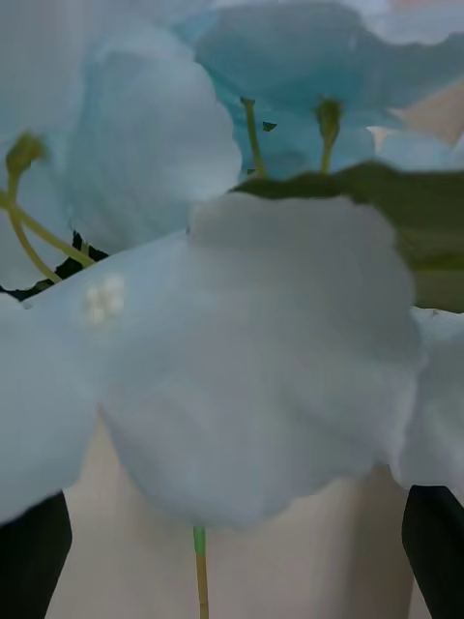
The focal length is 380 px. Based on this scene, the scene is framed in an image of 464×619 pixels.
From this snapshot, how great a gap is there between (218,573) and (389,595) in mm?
78

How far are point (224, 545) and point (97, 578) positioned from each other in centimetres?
5.1

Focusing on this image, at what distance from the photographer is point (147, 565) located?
0.149 meters

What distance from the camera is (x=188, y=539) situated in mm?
151

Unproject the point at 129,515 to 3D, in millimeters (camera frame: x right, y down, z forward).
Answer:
(-38, 79, 146)

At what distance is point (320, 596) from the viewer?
0.529 ft

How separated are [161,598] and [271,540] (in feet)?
0.162

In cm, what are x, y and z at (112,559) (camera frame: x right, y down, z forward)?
(-4.5, 9.7, 14.7)

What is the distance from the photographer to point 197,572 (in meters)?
0.153

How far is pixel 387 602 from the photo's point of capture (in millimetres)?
166

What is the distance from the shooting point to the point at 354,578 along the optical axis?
0.162 metres

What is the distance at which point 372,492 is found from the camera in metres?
0.159

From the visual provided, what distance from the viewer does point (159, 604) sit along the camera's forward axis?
15.2 cm

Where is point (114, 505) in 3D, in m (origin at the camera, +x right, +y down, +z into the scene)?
(-0.043, 0.075, 0.145)

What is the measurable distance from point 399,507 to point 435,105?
165 millimetres

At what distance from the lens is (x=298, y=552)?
0.158m

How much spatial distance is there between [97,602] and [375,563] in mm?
117
